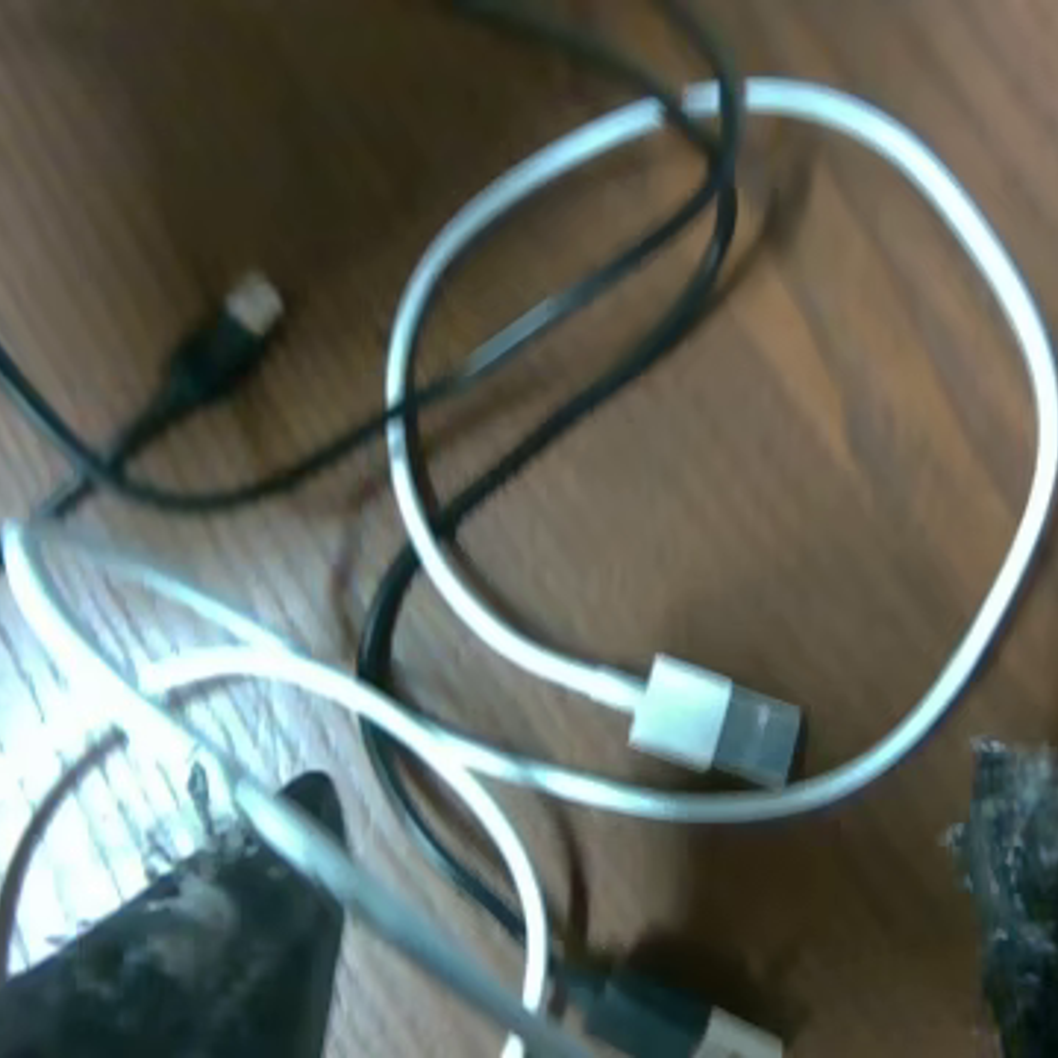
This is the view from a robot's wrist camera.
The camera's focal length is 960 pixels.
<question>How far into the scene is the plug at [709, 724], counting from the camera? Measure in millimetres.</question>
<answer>It's roughly 158 mm from the lens.</answer>
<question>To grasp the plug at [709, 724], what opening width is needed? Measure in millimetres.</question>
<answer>15 mm, roughly.</answer>
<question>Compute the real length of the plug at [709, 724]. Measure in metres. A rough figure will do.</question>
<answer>Best guess, 0.03 m.</answer>
